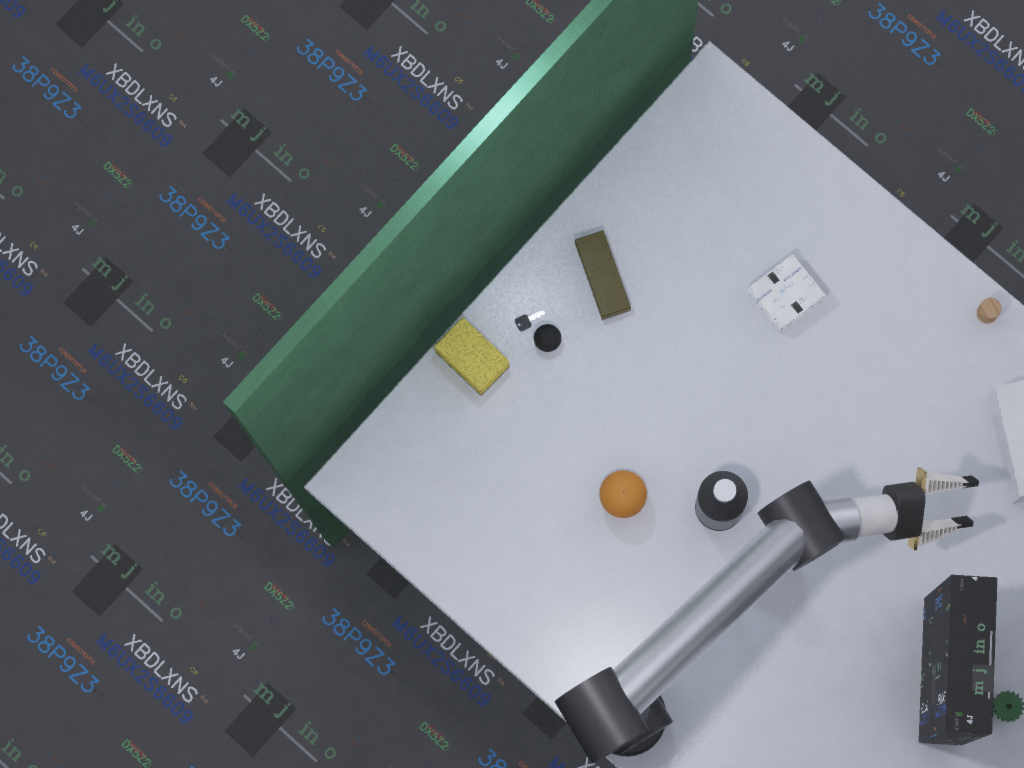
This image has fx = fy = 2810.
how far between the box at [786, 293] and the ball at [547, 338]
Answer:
Straight line: 1.1 feet.
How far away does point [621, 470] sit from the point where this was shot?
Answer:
I'd say 12.9 feet.
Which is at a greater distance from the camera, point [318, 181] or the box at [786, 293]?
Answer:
Point [318, 181] is more distant.
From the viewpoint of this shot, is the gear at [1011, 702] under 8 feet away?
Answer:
No.
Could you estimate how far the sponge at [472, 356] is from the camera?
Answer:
13.0 feet or so.
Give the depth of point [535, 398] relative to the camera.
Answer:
13.1 feet or so.
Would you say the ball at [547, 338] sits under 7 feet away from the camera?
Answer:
No.
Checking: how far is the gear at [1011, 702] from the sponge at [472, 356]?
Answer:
It comes to 2.9 feet.
